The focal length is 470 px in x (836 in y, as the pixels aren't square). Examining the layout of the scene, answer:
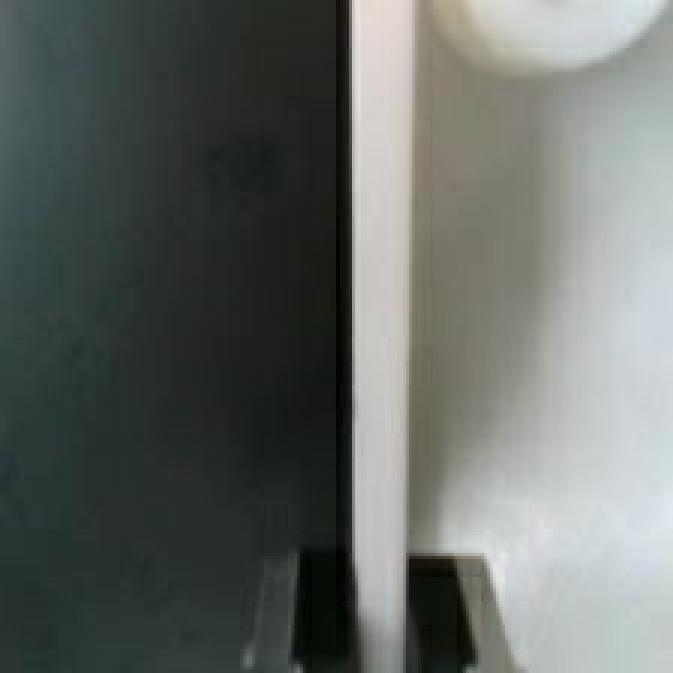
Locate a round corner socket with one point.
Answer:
(560,28)

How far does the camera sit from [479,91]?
0.249 ft

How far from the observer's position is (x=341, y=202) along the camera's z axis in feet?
0.306

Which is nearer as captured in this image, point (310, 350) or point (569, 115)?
point (569, 115)

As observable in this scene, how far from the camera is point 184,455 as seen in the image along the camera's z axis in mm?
101

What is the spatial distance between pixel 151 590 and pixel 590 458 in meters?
0.090

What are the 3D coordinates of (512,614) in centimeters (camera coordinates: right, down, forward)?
(3.1, 2.9, 8.6)

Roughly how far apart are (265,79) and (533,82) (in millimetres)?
47

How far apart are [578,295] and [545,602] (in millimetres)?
32

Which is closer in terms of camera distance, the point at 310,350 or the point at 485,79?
the point at 485,79

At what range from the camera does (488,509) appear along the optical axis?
0.084m

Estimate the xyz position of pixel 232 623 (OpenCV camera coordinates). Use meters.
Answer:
(-0.024, 0.037, 0.106)

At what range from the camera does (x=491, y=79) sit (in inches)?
2.98

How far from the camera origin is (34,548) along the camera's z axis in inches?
4.08

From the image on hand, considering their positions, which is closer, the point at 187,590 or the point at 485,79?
the point at 485,79

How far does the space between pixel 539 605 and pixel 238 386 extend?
62mm

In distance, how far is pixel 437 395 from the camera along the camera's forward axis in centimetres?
8.2

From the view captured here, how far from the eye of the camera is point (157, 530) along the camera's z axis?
0.103 metres
